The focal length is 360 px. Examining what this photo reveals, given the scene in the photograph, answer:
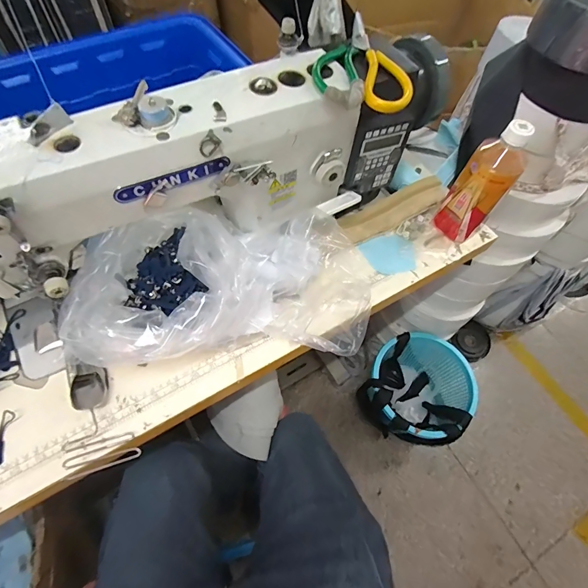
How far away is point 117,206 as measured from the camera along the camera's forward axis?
357 mm

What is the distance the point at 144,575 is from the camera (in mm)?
481

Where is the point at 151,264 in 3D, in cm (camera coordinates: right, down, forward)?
(-17.9, -3.7, 44.9)

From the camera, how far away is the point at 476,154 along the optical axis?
47.6 cm

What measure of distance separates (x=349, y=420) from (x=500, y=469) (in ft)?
1.426

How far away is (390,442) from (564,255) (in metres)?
0.685

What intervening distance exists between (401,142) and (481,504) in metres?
0.984

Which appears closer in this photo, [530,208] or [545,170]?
[545,170]

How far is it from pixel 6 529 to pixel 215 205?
0.611 m

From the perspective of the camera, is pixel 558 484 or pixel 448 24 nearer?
pixel 558 484

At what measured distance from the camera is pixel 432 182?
1.895ft

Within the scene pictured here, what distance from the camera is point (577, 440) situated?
1.029m

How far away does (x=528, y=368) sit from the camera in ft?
3.788

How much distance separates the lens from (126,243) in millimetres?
471

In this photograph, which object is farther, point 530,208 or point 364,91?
point 530,208

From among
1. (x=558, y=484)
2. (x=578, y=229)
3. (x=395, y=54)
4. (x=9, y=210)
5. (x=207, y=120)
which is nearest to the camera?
(x=9, y=210)

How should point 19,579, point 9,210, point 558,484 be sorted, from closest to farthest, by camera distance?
point 9,210, point 19,579, point 558,484

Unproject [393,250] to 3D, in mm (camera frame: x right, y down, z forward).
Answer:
(153, -67, 551)

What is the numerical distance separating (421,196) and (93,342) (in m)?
0.506

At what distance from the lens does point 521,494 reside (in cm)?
99.8

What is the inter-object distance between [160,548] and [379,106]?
2.068ft

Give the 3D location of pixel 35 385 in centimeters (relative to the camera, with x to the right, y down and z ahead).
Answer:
(-30.7, 10.9, 42.5)

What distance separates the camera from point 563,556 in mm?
925
